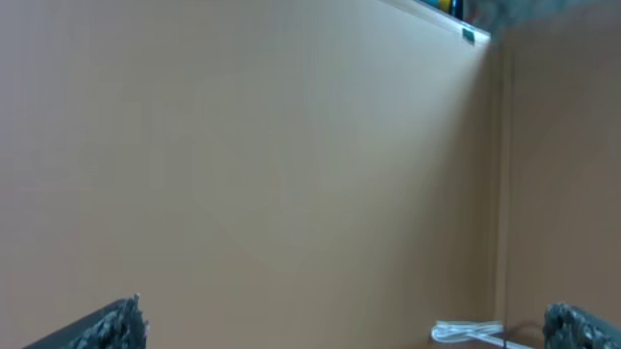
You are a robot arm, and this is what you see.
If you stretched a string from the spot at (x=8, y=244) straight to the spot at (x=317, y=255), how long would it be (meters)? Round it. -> 0.45 m
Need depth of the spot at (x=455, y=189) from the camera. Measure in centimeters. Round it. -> 100 cm
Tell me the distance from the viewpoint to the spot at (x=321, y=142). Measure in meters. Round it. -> 0.79 m
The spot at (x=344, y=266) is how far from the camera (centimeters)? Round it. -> 82 cm
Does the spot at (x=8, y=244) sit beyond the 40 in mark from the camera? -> No
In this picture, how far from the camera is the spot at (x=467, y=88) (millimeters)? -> 1020 mm
